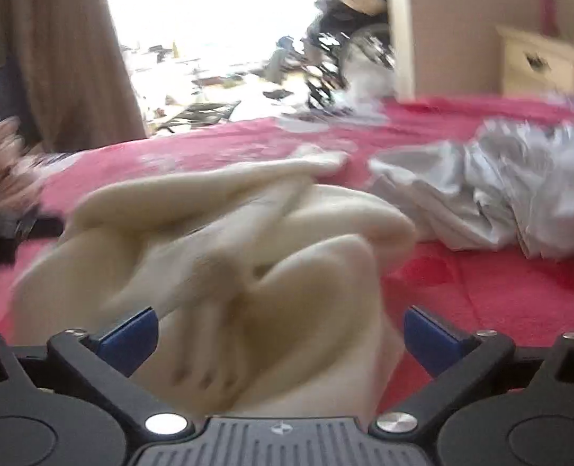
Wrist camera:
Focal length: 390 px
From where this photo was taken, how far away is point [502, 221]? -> Looks like 343mm.
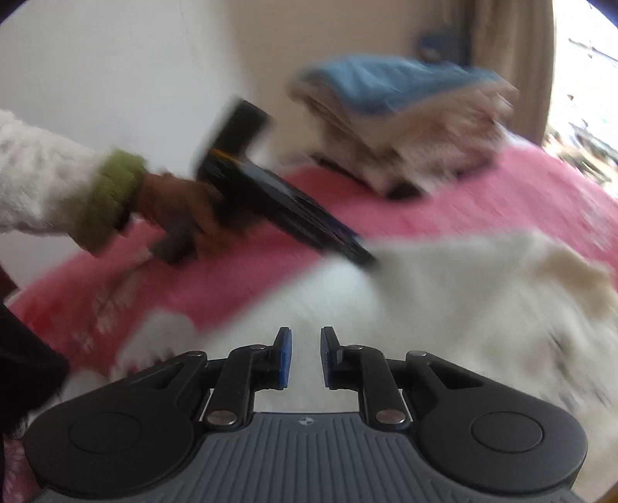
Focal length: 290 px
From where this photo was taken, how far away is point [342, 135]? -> Looks like 388mm.
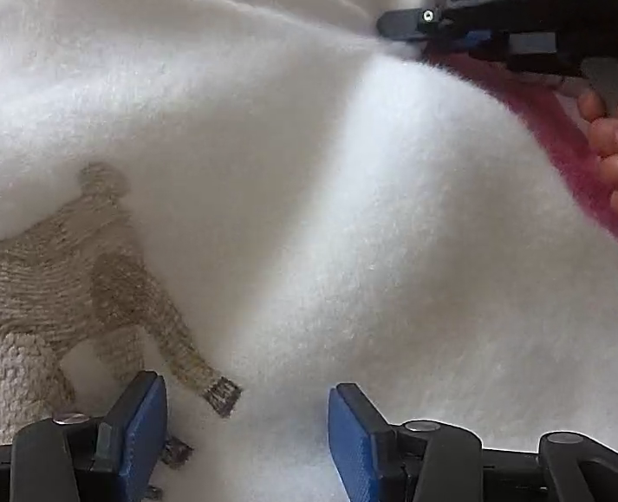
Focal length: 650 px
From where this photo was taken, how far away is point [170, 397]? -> Looks like 132mm.
